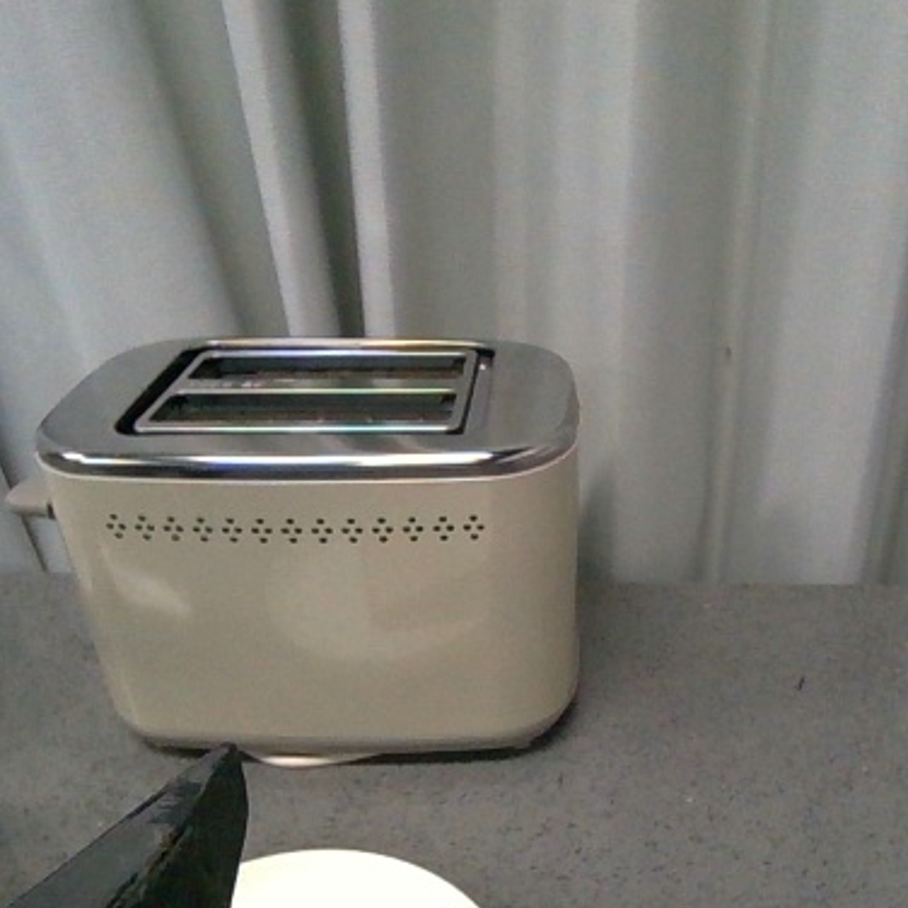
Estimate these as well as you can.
> To grab the plate at [312, 904], do I steer left or right?
left
> wrist cam says up or down from the tool axis for the plate at [312, 904]?
down
> Would the plate at [312, 904] remain out ahead of the end effector after it moves 500 millimetres forward? Write 1 for yes and 0 for no.
0
